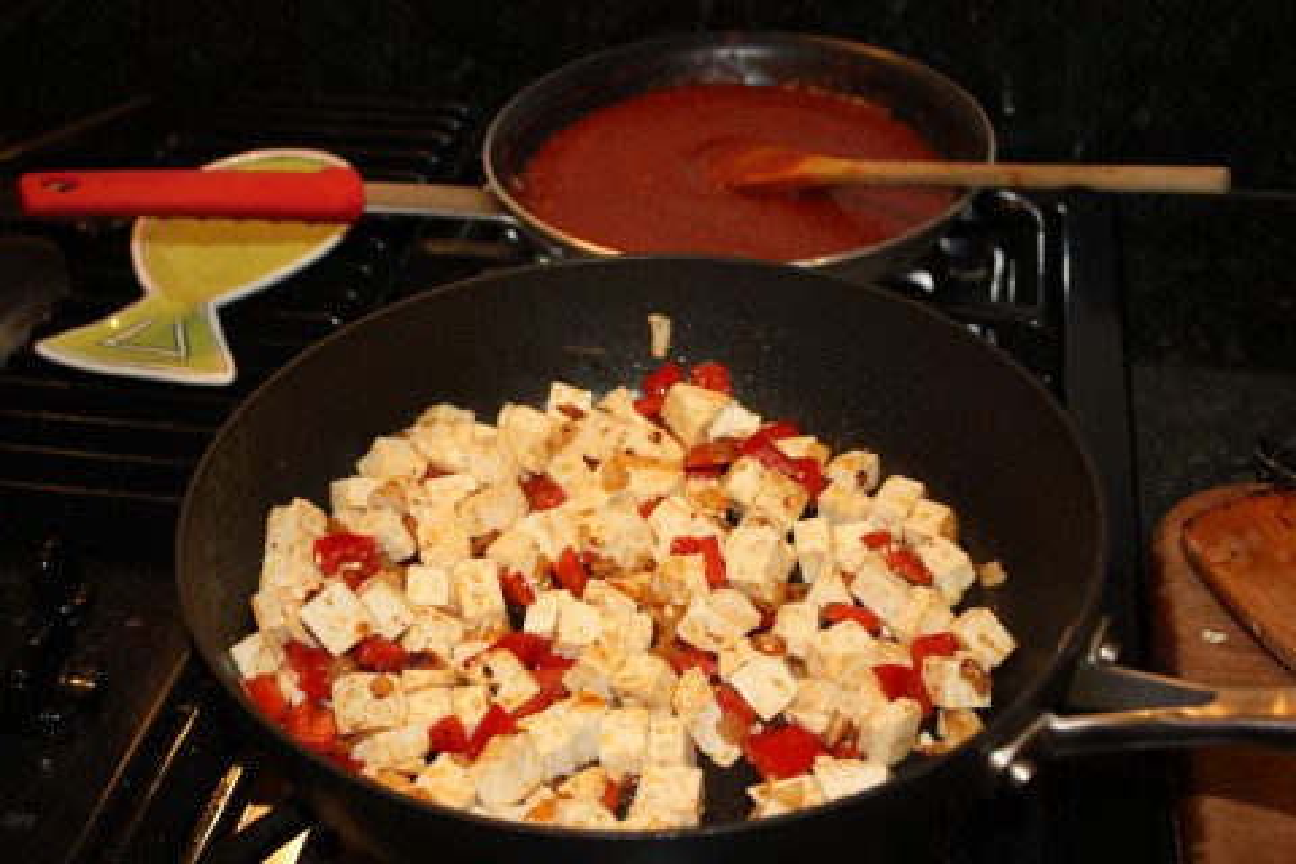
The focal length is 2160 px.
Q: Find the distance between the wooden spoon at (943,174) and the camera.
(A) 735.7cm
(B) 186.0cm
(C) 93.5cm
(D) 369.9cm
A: (C) 93.5cm
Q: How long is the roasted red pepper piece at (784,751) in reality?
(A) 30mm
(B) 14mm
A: (A) 30mm
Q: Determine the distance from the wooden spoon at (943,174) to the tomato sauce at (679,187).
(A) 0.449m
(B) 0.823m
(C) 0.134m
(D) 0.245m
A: (C) 0.134m
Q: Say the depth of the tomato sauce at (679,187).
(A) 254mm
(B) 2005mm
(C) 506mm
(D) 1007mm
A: (D) 1007mm
